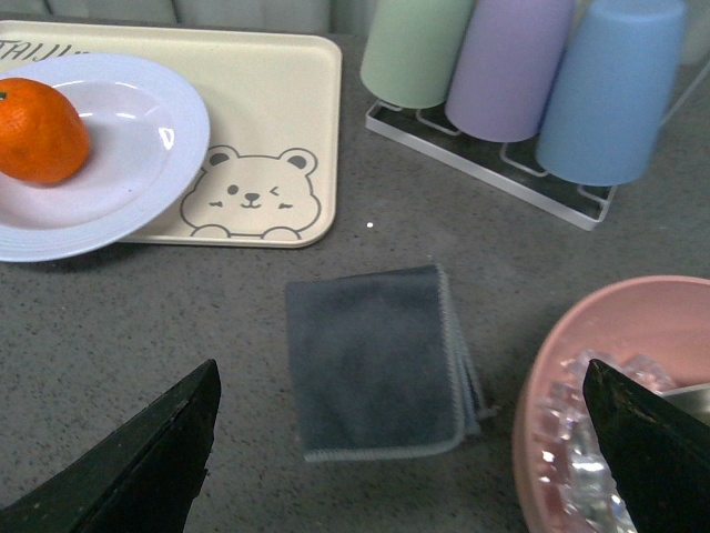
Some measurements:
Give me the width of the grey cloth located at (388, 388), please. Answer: approximately 0.120 m
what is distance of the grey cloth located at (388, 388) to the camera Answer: approximately 0.289 m
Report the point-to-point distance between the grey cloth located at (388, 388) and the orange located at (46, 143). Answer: approximately 0.306 m
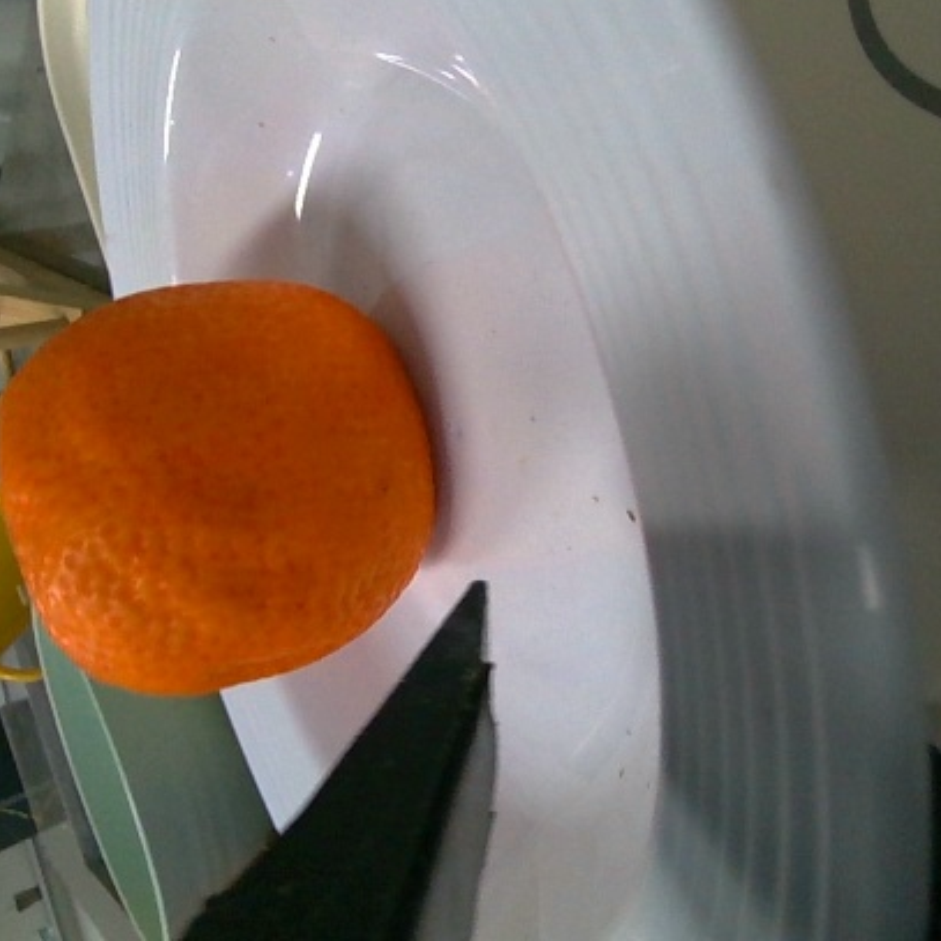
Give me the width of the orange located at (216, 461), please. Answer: approximately 0.062 m
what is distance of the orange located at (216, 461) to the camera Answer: approximately 0.128 m
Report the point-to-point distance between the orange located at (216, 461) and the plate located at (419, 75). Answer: approximately 0.062 m
